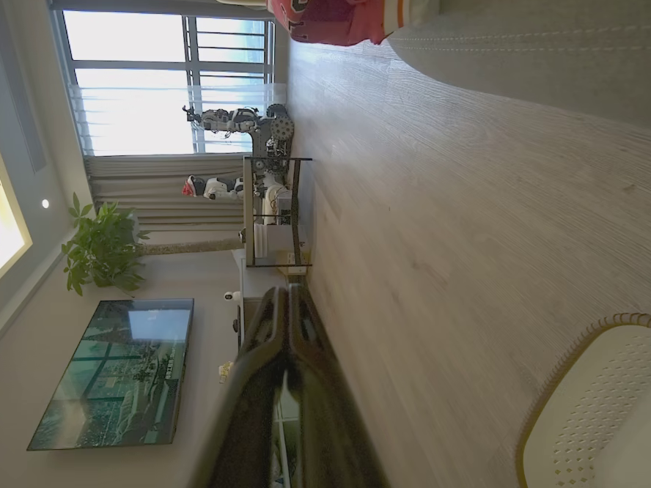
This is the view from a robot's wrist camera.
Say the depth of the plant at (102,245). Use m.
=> Looks like 3.38 m.
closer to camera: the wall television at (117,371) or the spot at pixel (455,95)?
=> Should be the spot at pixel (455,95).
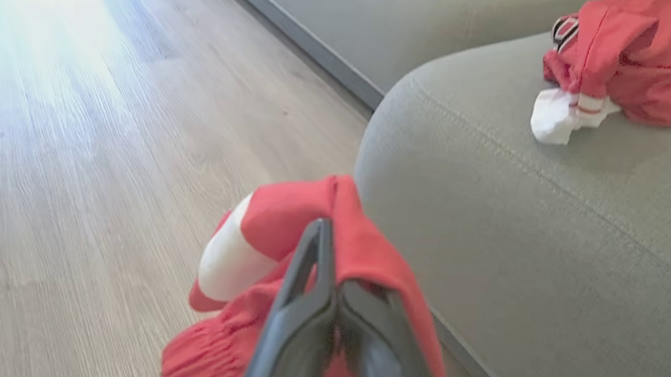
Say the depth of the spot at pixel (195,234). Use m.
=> Looks like 0.78 m.
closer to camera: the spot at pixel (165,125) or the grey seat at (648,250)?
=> Should be the grey seat at (648,250).
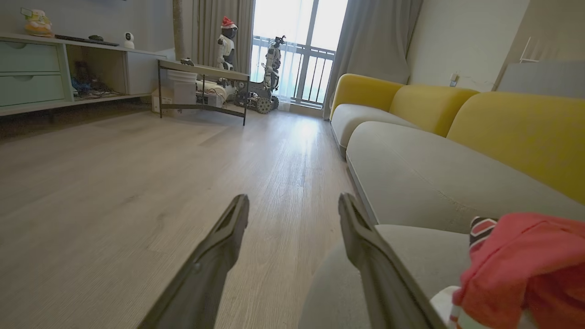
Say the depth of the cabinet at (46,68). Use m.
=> Looks like 1.20 m.
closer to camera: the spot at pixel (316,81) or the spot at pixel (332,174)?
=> Should be the spot at pixel (332,174).
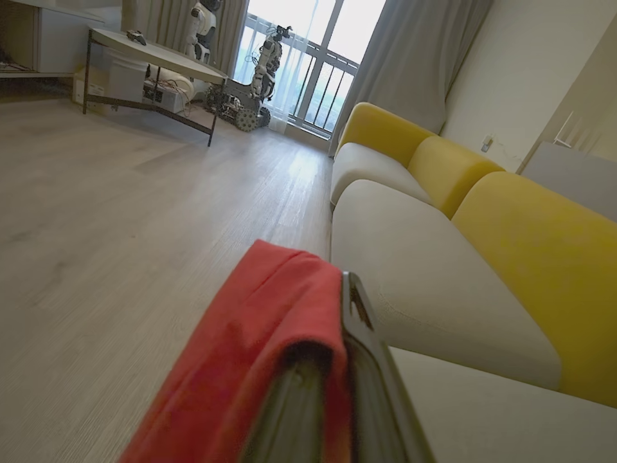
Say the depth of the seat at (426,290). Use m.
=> Looks like 0.77 m.
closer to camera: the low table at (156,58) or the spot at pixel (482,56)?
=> Should be the low table at (156,58).
